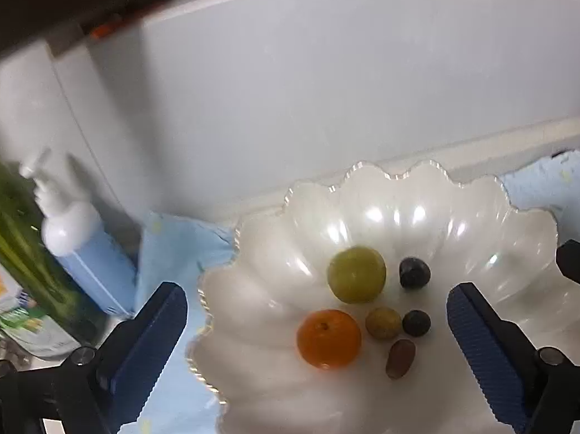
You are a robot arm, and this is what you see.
### Would a gripper moving from the white-and-blue pump bottle at column 82, row 247 to the bigger round green fruit at column 356, row 275 need to go leftward in the frame?
No.

### If a cloth is pulled across the picture starting from the left edge, which gets covered first: the white-and-blue pump bottle at column 82, row 247 or the bigger round green fruit at column 356, row 275?
The white-and-blue pump bottle.

